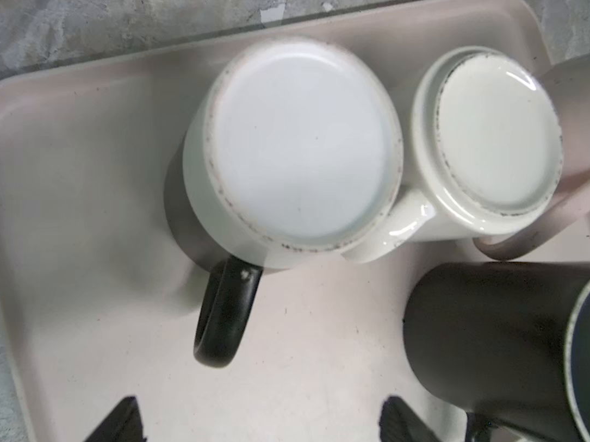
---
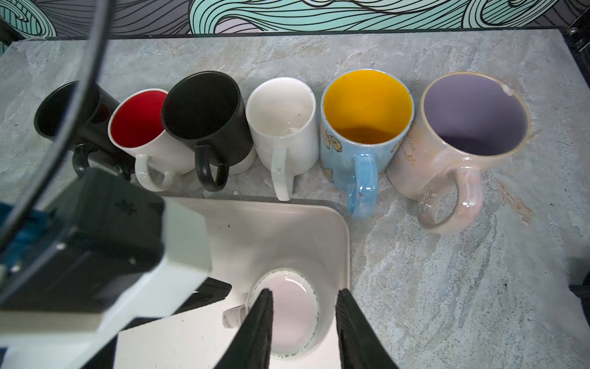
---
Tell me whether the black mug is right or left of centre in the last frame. Left.
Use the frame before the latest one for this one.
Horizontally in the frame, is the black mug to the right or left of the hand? Right.
